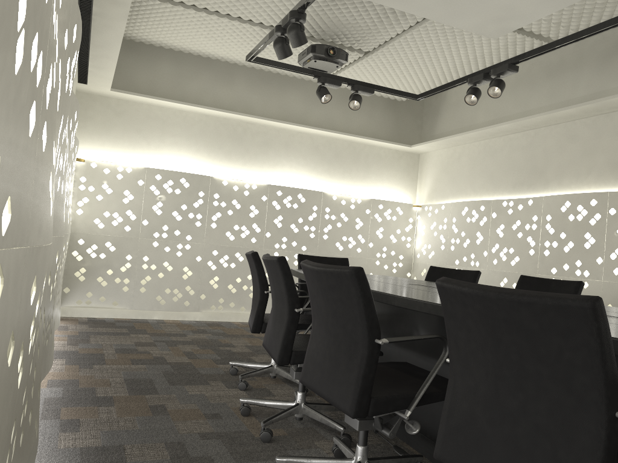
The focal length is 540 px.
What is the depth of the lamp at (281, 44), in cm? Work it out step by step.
Endpoints: (276, 25), (285, 58)
Actual span ~ 20.2 cm
Apparent span = sqrt((285 - 276)**2 + (58 - 25)**2) = 34 px
Distance from the camera = focal length * actual span / apparent span = 540 * 20.2 / 34 = 320.8 cm
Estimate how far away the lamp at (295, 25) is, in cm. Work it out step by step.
Endpoints: (295, 9), (295, 48)
Actual span ~ 21.1 cm
Apparent span = 48 - 9 = 39 px
Distance from the camera = focal length * actual span / apparent span = 540 * 21.1 / 39 = 292.2 cm
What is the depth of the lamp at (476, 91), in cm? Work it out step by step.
Endpoints: (487, 72), (467, 104)
Actual span ~ 25.3 cm
Apparent span = sqrt((487 - 467)**2 + (104 - 72)**2) = 38 px
Distance from the camera = focal length * actual span / apparent span = 540 * 25.3 / 38 = 359.5 cm
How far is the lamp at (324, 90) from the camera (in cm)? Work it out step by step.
Endpoints: (325, 77), (325, 103)
Actual span ~ 19.5 cm
Apparent span = 103 - 77 = 26 px
Distance from the camera = focal length * actual span / apparent span = 540 * 19.5 / 26 = 405.0 cm
